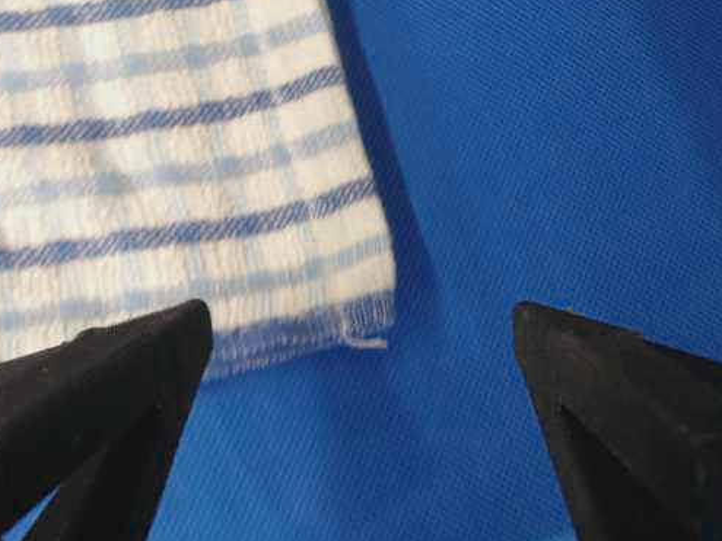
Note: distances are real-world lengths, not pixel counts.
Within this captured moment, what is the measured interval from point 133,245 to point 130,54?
0.145ft

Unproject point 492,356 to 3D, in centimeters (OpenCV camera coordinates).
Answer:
(3.0, 1.9, 21.3)

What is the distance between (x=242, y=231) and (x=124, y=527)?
8.9cm

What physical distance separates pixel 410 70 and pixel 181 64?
0.177ft

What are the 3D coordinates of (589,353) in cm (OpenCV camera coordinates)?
(2.9, 1.1, 12.1)

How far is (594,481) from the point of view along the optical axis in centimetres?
13.3

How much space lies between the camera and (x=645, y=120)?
230mm

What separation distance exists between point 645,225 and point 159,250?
112 mm

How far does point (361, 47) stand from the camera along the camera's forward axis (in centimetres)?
22.8

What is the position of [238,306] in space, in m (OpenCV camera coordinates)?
(-0.026, 0.008, 0.203)

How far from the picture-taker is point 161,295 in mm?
201

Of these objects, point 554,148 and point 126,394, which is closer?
point 126,394

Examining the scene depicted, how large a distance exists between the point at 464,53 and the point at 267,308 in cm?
8.0

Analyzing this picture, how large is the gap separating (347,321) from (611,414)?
0.320ft

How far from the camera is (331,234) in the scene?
20.9 cm

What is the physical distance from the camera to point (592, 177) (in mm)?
225

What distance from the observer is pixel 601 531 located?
0.128 meters

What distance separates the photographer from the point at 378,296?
20.6 centimetres

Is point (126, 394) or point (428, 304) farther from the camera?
point (428, 304)

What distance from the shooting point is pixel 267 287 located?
20.5 cm

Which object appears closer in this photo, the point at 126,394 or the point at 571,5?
the point at 126,394
